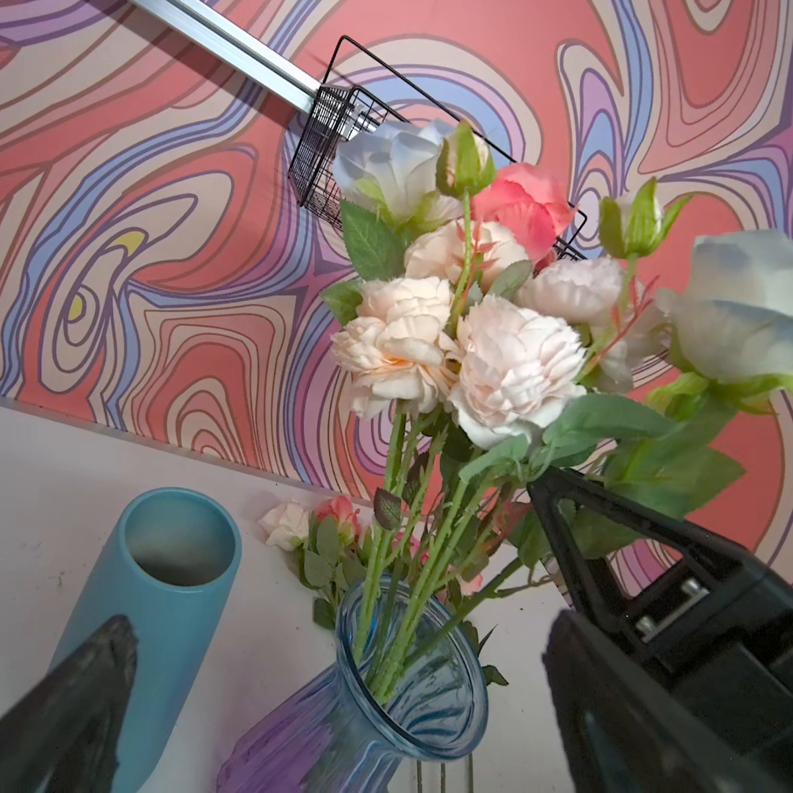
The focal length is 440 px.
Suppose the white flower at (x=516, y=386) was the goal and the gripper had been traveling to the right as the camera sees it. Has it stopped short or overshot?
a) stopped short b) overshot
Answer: a
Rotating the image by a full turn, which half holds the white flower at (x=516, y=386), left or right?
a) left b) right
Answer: b
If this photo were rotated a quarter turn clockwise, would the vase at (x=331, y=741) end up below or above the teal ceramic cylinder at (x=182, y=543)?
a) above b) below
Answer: b
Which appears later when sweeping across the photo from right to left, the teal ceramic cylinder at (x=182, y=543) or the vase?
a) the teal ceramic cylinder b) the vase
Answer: a
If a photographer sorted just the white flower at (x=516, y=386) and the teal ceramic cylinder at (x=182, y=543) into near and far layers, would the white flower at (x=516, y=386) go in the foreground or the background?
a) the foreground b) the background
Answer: a
